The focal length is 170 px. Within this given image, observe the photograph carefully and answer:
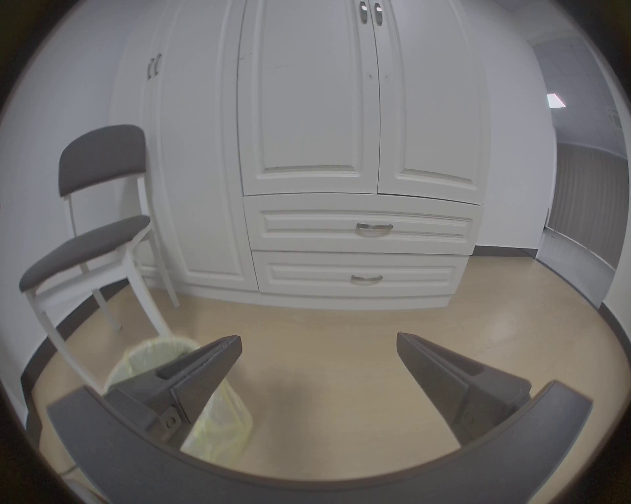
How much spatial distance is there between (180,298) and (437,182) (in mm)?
1160

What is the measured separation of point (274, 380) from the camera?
0.401m

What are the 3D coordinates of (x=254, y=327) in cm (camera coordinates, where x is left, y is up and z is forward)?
(22.7, -27.7, 57.9)

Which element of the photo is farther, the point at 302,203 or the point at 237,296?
the point at 237,296

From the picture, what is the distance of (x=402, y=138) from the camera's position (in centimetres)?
38.2

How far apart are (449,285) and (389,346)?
33.9 cm

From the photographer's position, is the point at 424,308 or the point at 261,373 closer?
the point at 261,373

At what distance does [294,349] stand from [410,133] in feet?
2.398

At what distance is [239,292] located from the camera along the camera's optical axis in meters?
0.666

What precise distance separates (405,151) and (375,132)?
99mm

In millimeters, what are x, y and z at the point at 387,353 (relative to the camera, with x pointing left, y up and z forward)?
(-228, -319, 468)

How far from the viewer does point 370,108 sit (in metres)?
0.356

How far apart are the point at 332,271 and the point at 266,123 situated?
0.499 metres

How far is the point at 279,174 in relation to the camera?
1.492ft

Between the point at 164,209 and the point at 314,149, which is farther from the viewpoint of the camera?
the point at 164,209

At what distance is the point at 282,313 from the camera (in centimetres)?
65.1

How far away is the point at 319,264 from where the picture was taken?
568 mm

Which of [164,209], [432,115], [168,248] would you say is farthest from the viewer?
[168,248]

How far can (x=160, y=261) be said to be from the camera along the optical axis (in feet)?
1.755

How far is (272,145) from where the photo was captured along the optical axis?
419 mm

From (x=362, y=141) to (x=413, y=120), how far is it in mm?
164

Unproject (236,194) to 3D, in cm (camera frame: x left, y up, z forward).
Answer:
(24.6, 18.1, 48.4)

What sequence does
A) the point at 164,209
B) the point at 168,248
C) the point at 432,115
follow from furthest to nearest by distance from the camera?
the point at 168,248 > the point at 164,209 > the point at 432,115
